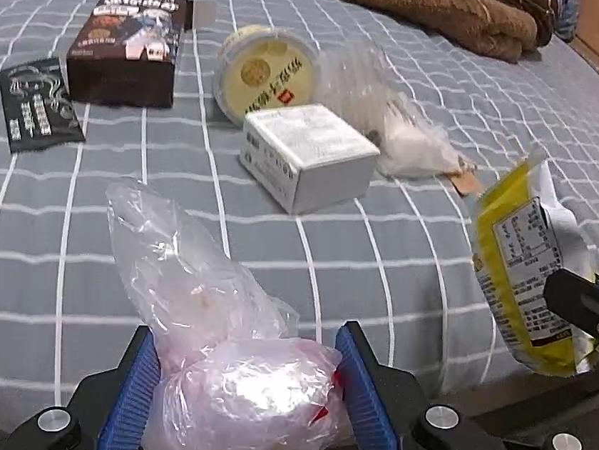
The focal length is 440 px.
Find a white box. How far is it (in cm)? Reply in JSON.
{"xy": [307, 157], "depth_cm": 26.7}
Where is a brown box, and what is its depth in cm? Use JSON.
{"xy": [129, 50], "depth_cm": 32.2}
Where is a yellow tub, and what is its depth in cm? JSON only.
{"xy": [268, 75], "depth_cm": 32.6}
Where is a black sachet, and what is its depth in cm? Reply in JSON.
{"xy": [36, 107], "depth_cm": 32.3}
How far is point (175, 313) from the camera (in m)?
0.116
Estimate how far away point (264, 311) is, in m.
0.121
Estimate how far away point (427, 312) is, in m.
0.272
